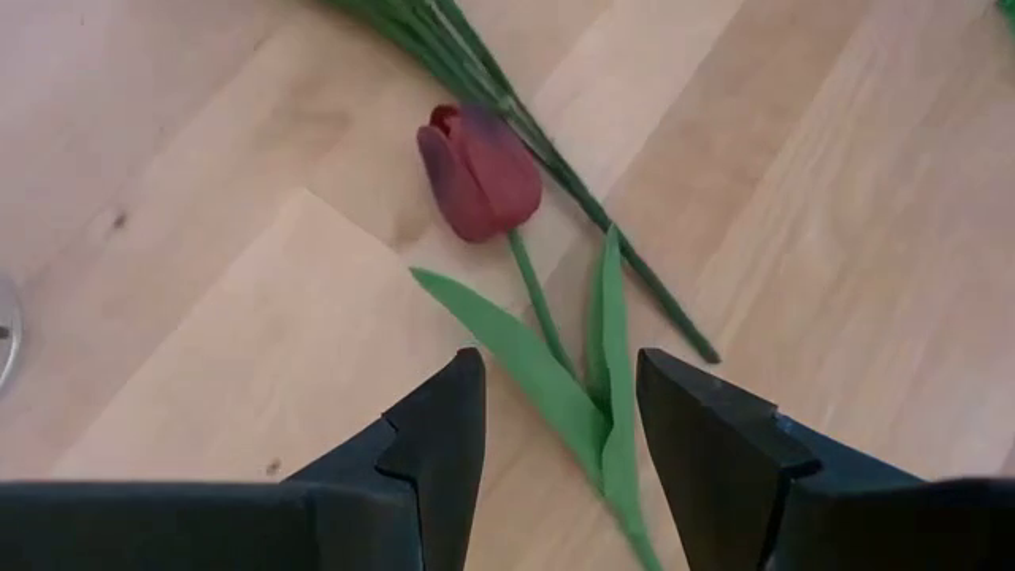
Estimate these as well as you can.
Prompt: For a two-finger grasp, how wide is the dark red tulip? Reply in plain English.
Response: For the dark red tulip, the width is 0.033 metres.

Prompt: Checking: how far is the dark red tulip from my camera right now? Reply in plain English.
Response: The estimated depth of the dark red tulip from the camera is 0.160 metres.

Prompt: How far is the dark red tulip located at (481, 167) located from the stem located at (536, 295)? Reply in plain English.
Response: The segment joining the dark red tulip located at (481, 167) and the stem located at (536, 295) has a length of 0.052 metres.

